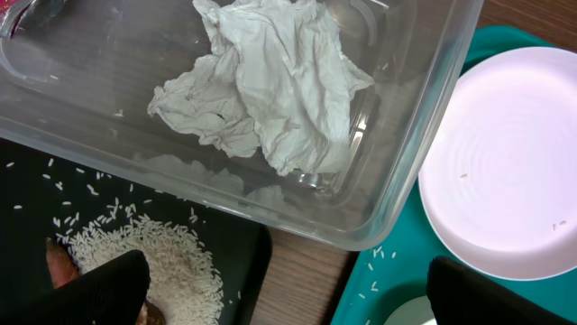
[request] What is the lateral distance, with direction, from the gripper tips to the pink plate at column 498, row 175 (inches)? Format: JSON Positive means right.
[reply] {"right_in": 7.2}
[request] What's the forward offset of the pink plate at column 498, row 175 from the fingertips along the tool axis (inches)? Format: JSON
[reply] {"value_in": 6.0}
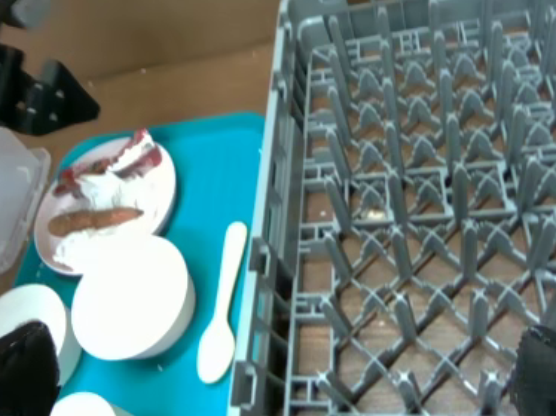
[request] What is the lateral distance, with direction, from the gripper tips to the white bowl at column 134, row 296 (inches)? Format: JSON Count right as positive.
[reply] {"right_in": -5.9}
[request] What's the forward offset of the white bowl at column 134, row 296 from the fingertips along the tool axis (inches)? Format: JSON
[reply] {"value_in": 12.1}
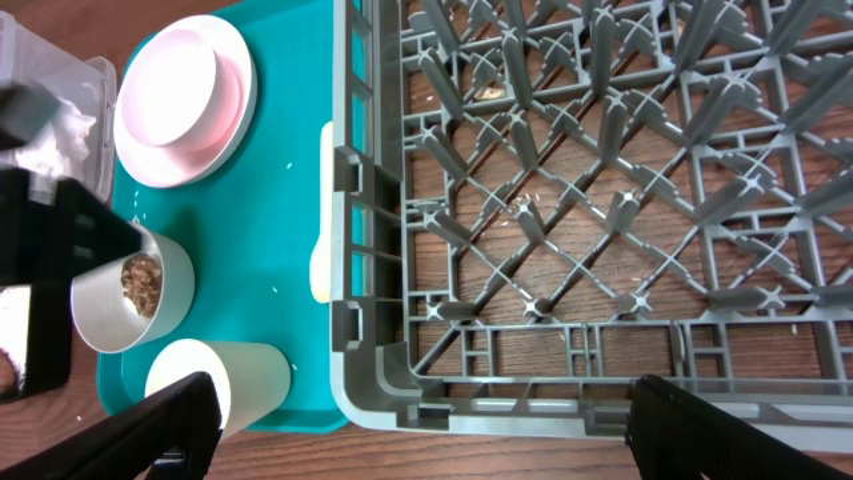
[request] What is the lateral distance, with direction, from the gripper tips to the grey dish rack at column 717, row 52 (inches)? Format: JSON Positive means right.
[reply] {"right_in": 7.9}
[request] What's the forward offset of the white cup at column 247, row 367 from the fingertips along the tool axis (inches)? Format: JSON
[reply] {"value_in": 7.0}
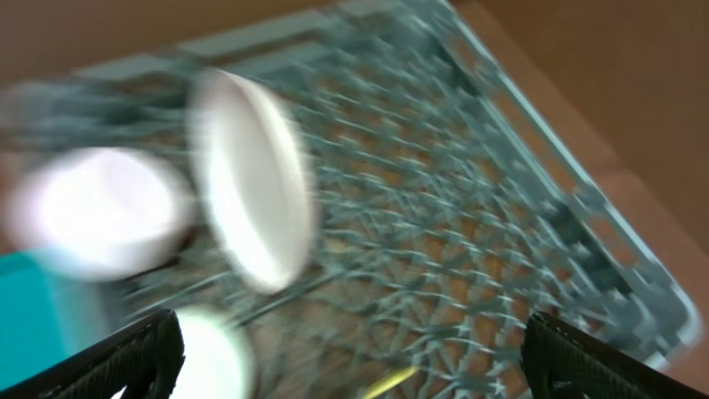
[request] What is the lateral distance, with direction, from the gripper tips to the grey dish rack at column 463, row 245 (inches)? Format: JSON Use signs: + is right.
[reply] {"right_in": 5.2}
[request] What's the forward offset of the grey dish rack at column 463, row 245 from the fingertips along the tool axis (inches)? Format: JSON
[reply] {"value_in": 11.6}
